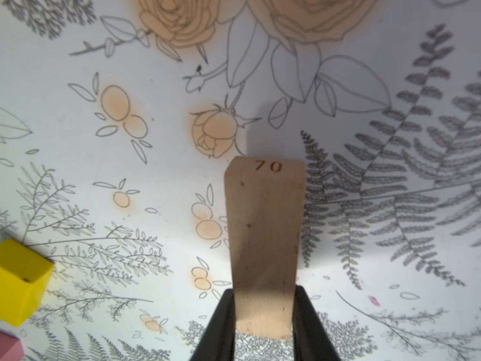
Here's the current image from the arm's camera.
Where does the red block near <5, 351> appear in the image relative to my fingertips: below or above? Below
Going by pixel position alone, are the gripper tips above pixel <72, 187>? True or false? False
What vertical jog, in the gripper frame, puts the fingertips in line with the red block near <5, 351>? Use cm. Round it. down by 11
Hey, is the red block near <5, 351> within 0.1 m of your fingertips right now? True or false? False
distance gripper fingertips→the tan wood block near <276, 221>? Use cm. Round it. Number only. 4
